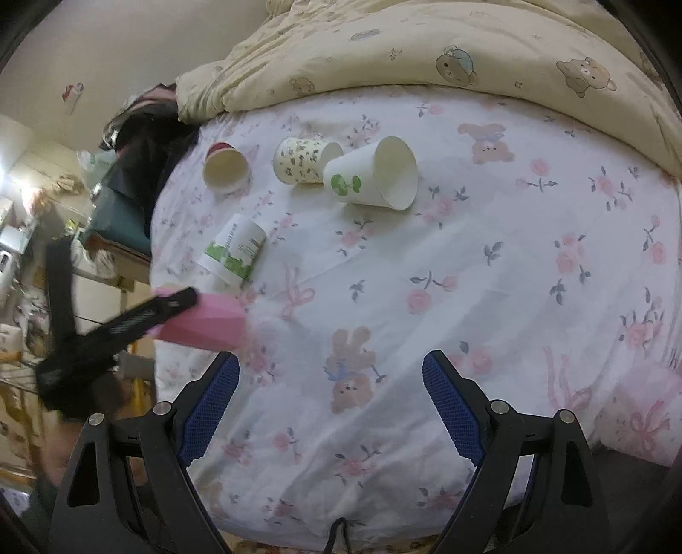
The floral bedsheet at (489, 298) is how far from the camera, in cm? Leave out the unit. 17.6
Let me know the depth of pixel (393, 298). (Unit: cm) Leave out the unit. 22.8
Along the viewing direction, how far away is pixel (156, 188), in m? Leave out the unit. 0.701
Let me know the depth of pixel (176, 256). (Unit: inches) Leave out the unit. 18.6
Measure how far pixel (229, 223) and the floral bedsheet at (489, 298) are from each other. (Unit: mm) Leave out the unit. 302
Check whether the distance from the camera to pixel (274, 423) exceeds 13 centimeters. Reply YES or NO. YES
